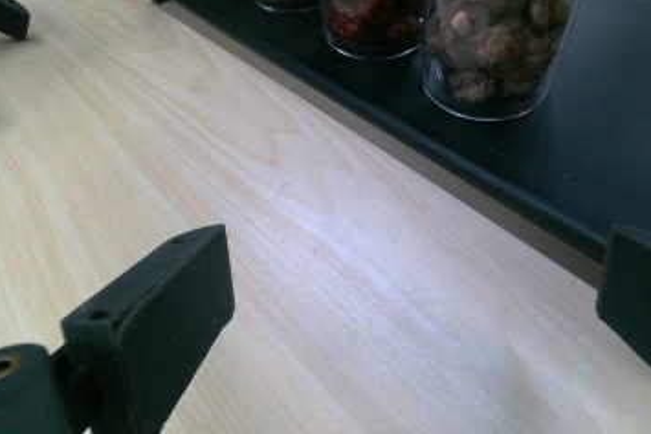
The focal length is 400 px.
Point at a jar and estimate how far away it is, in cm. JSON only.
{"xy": [494, 39], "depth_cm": 16.0}
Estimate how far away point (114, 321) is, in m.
0.058
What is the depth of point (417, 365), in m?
0.136
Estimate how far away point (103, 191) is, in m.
0.189
